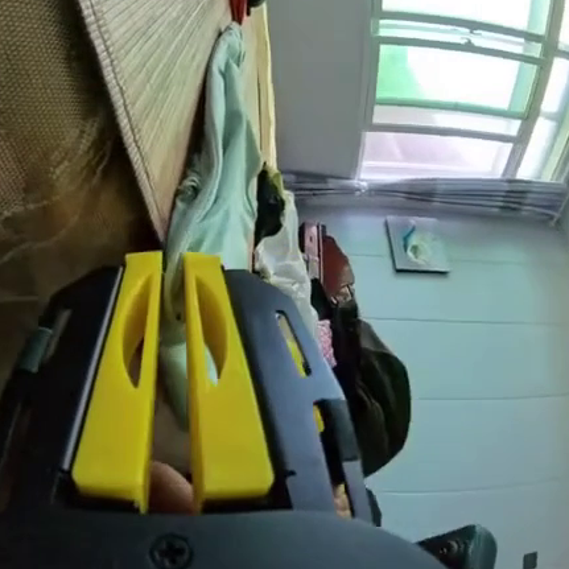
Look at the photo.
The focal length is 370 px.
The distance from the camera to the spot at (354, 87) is 2146 mm.
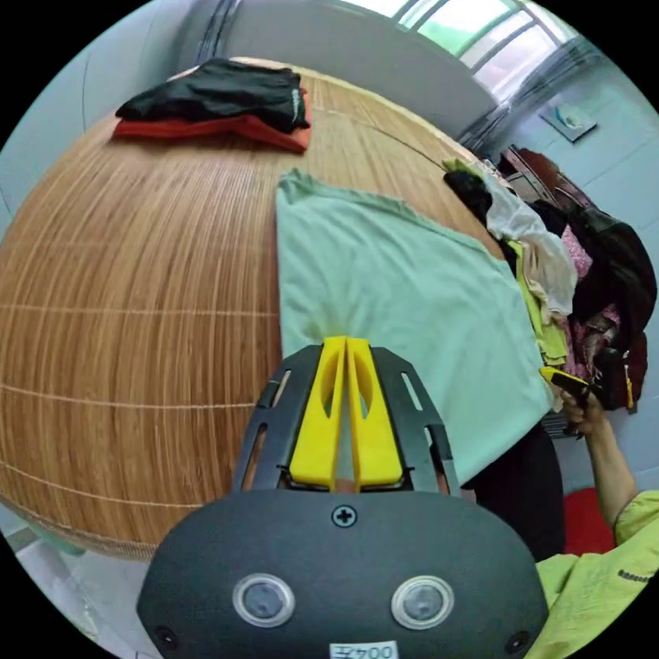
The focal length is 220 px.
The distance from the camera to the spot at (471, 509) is 39 mm.
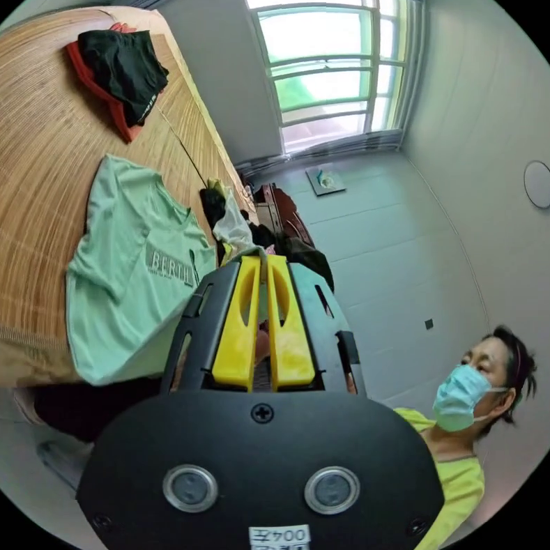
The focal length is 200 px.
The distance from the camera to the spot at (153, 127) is 400 mm.
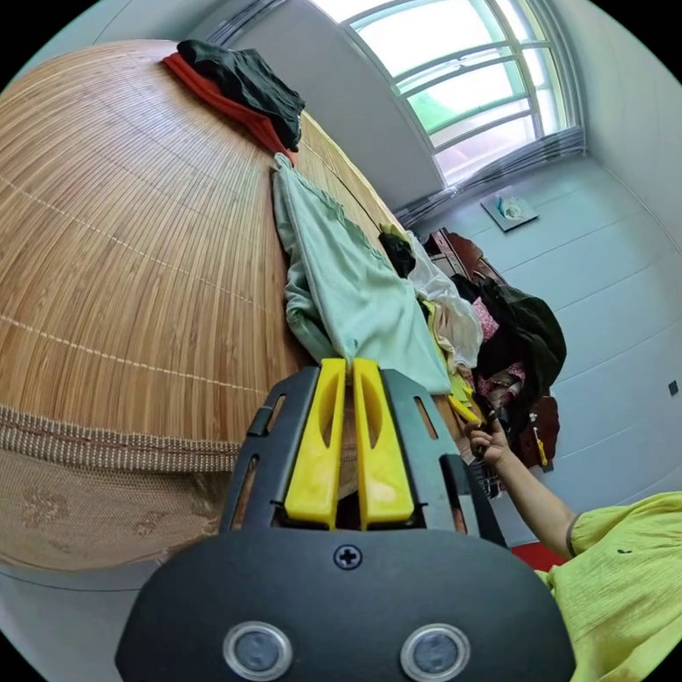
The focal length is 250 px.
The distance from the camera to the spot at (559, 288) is 1492 mm.
